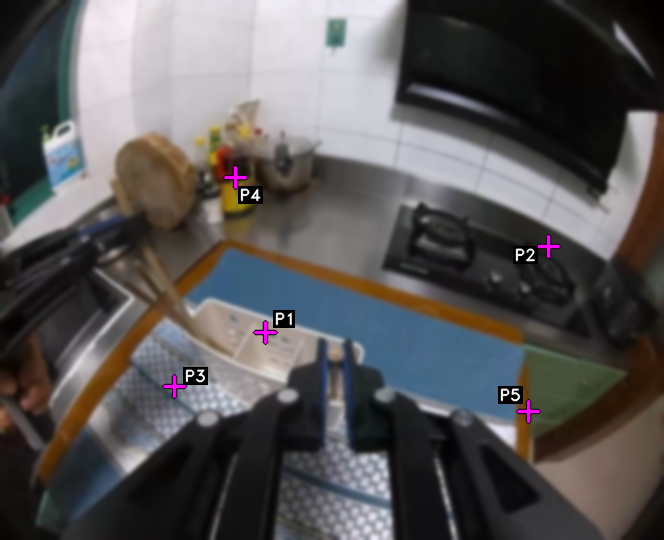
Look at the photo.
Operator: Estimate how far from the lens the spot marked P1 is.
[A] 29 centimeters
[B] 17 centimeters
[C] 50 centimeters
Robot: A
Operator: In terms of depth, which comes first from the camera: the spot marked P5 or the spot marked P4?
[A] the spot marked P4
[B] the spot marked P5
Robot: B
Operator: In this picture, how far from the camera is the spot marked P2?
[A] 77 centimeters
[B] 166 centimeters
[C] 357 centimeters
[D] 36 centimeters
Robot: A
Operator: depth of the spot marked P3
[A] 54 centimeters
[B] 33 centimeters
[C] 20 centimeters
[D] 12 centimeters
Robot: B
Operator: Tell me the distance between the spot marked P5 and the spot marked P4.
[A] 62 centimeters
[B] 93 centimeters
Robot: B
